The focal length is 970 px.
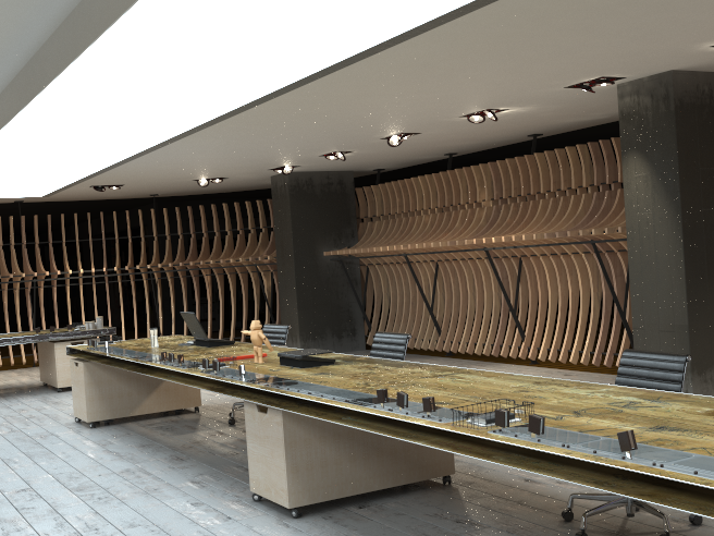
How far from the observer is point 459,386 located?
490 centimetres

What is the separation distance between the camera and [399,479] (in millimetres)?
5763

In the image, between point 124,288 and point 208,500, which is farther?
point 124,288

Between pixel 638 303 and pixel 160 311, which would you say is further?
pixel 160 311

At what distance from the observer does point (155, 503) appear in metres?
6.03

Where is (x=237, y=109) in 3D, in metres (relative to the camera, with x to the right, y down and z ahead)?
(-0.84, -1.11, 6.82)

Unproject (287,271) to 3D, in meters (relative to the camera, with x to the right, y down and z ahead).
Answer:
(-1.04, 0.06, 14.63)

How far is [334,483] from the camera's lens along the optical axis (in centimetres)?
555

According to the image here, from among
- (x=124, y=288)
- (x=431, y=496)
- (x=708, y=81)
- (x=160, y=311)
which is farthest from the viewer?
(x=124, y=288)

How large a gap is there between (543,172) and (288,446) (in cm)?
675

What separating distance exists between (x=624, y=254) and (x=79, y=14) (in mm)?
6934

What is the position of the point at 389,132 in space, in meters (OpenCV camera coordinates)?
(0.35, -1.48, 10.57)

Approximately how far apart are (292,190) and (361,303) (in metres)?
2.07

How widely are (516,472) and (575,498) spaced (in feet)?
3.90

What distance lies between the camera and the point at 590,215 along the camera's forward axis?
34.2 feet

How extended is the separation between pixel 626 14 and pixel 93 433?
5.96 meters

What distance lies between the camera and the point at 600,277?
10715 mm

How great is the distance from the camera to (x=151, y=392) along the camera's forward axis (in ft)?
31.1

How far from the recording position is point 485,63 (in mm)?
7006

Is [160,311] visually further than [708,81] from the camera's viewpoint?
Yes

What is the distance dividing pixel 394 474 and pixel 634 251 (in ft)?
11.9

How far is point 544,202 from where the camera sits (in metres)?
11.3

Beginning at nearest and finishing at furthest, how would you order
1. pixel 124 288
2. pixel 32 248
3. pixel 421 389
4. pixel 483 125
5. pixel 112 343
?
pixel 421 389 → pixel 112 343 → pixel 483 125 → pixel 124 288 → pixel 32 248
